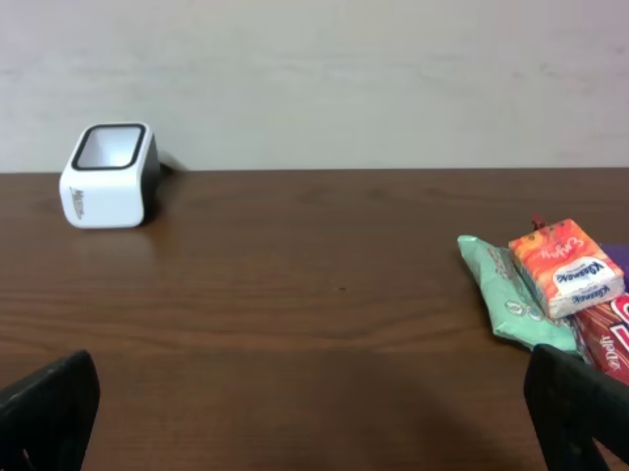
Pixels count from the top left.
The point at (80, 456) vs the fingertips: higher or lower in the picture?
Lower
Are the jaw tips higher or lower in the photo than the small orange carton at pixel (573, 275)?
Lower
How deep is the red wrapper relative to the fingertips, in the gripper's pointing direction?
Roughly 152 mm
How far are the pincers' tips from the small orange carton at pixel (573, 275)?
Roughly 287 mm
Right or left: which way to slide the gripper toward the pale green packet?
Right
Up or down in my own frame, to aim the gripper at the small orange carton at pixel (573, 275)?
Down
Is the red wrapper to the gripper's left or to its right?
Right
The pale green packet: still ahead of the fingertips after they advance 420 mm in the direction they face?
No
